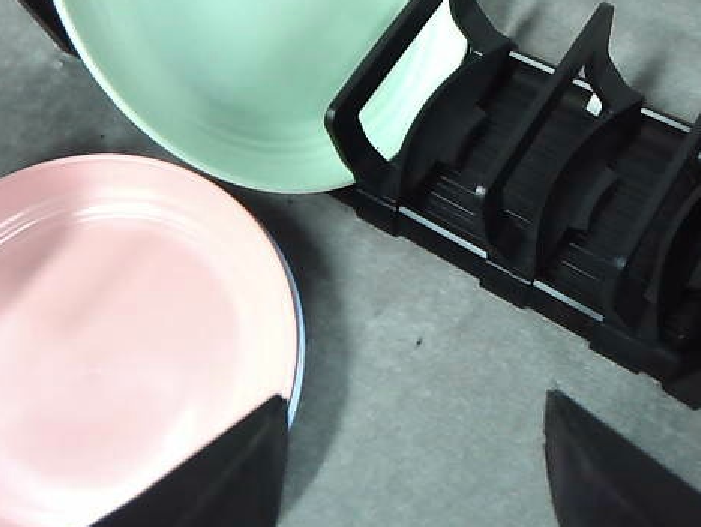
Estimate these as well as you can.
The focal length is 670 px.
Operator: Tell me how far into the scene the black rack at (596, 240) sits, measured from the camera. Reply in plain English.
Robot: The camera is 30.3 cm from the black rack at (596, 240).
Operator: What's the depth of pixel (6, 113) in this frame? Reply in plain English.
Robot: Around 41.2 cm.
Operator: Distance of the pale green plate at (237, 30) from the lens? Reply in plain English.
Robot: The pale green plate at (237, 30) sits about 30.2 cm away.
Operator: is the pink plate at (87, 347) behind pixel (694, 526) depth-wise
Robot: Yep
